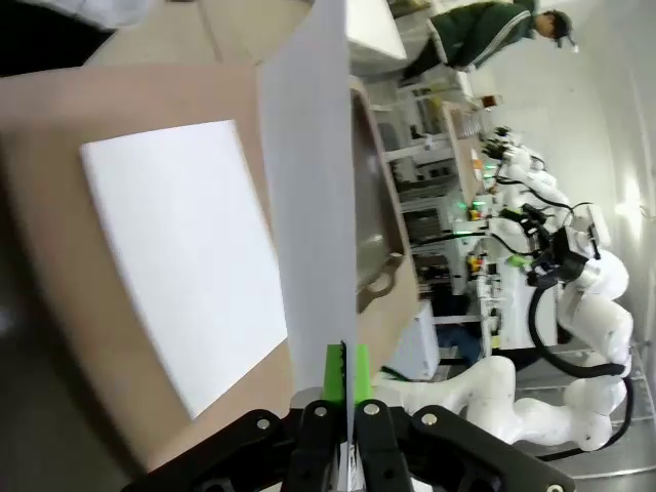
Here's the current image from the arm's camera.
* **the surface at 475,129 camera distance (meters):** 2.57
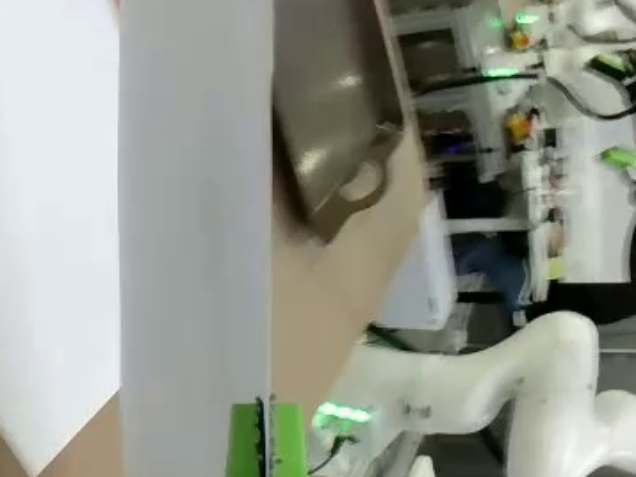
* **the surface at 82,191 camera distance (meters):** 0.37
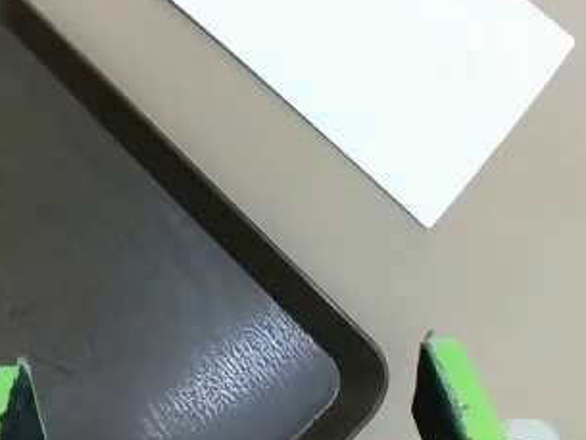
* **the surface at 431,293 camera distance (meters):** 0.44
